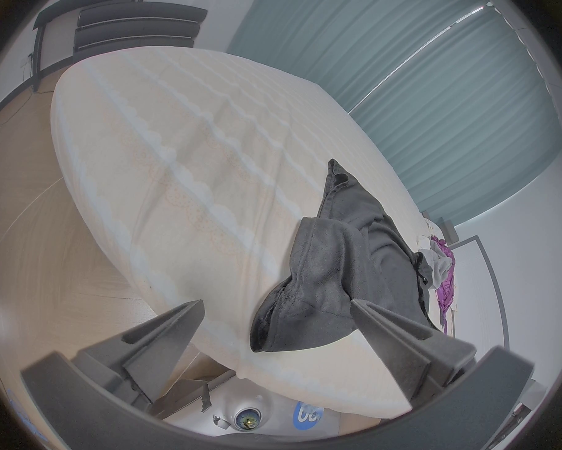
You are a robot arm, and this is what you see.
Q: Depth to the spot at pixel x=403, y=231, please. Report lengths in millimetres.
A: 464 millimetres
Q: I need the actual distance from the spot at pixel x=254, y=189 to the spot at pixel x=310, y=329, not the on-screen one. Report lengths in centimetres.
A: 15.0 centimetres
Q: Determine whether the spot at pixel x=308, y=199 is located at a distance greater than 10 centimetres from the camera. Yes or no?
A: yes
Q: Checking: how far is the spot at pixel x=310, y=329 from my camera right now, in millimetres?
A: 127 millimetres
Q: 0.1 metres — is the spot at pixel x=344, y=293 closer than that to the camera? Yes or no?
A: no
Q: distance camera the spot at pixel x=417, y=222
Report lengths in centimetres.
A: 80.0 centimetres
